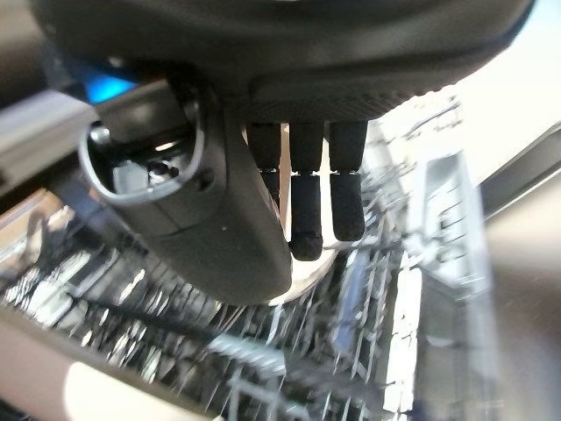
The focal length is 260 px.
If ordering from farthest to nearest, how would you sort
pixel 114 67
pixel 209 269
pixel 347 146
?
pixel 347 146 → pixel 209 269 → pixel 114 67

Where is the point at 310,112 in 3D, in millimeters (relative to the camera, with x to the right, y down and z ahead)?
(8, -28, 70)

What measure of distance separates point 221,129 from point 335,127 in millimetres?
77

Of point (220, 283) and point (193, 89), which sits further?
point (220, 283)

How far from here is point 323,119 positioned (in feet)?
0.26

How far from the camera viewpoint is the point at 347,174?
0.13m

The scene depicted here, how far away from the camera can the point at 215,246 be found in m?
0.07

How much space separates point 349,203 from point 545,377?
235 millimetres

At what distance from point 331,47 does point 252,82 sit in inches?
0.64

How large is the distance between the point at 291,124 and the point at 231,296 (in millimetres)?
75

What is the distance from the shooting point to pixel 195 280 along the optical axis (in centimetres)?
8.0

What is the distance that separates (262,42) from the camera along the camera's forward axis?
4.3 cm

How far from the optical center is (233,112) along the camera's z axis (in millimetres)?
60

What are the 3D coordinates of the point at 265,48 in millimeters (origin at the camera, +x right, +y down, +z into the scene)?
(-2, -28, 44)

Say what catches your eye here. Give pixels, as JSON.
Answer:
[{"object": "white plate", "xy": [301, 279]}]

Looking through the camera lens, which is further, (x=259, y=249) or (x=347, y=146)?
(x=347, y=146)

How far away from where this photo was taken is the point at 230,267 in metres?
0.08

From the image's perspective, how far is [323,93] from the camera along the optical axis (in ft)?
0.19
